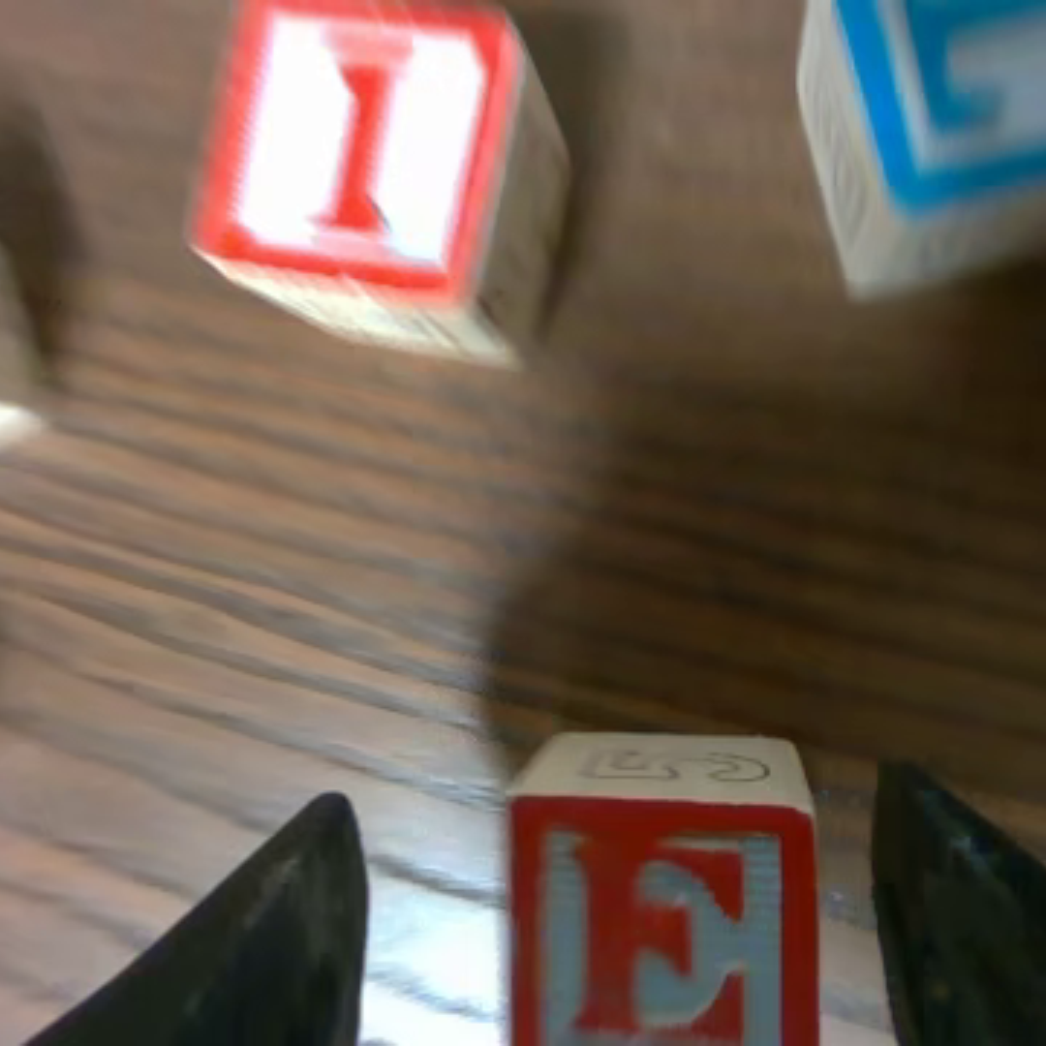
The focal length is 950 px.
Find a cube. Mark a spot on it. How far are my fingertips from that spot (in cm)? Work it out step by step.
Where the fingertips would meet: pixel (587, 864), depth ≈ 9.5 cm
Cube: pixel (661, 823), depth ≈ 8.7 cm
Forward = object depth − fingertip depth = 8.7 − 9.5 = -0.8 cm
Right of the fingertips ≈ 0.7 cm
Down from the fingertips ≈ -0.7 cm
Distance = √(forward² + right² + down²) = √((-0.8)² + 0.7² + (-0.7)²) = 1.3 cm
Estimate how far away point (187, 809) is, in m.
0.128
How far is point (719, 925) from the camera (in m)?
0.086
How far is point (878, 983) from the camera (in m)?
0.115
